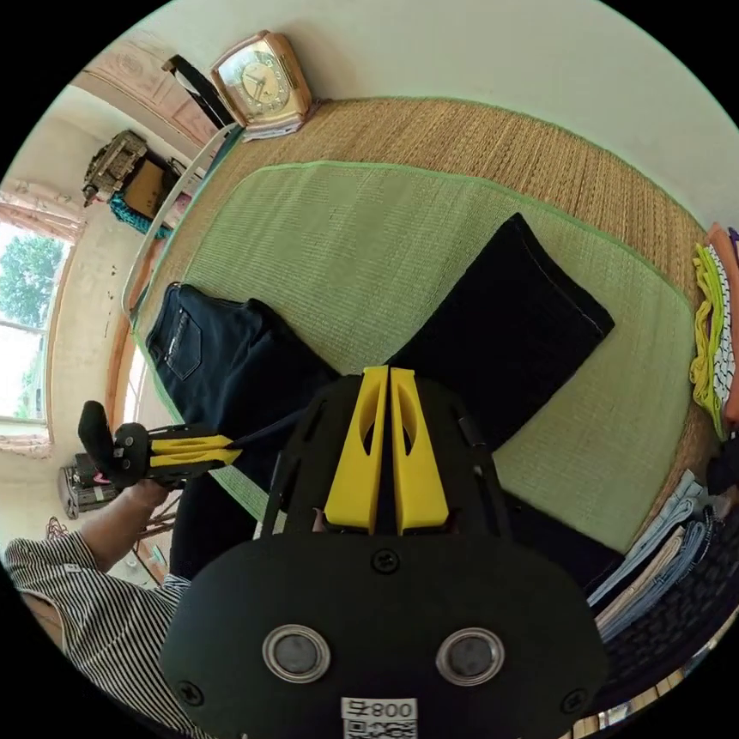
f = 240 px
Relative to the camera, pixel (270, 288) sits at a depth of 16.4 in.
Relative to the camera, pixel (491, 428) sits at a depth of 10.5 in.
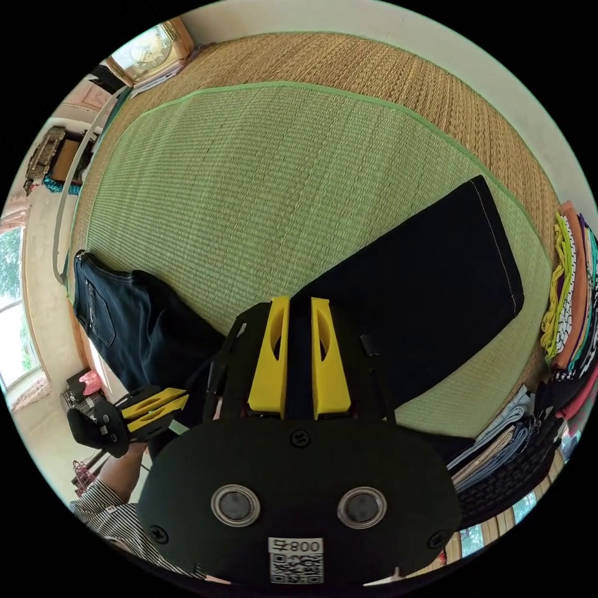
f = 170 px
Relative to the camera, pixel (230, 258) sits at a depth of 7.7 in.
Relative to the camera, pixel (174, 258) sits at a depth of 8.2 in.
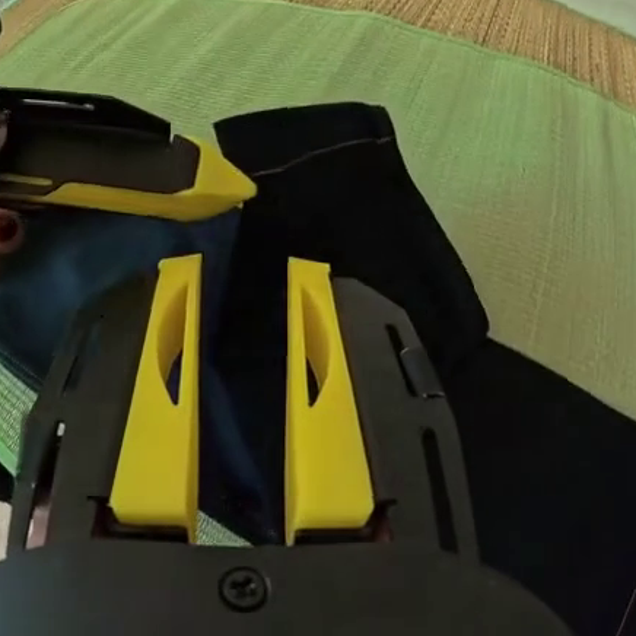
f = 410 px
Relative to the camera, pixel (404, 124) sits at a depth of 16.3 in.
Relative to the camera, pixel (378, 92) sits at a depth of 17.1 in.
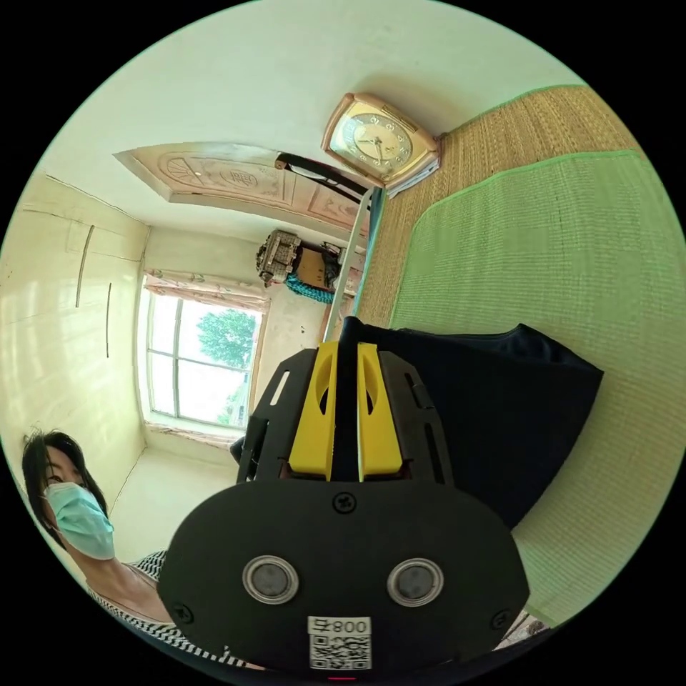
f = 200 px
Relative to the camera, pixel (415, 254) sits at a depth of 20.2 in.
Relative to the camera, pixel (204, 303) sits at a depth of 96.2 in.
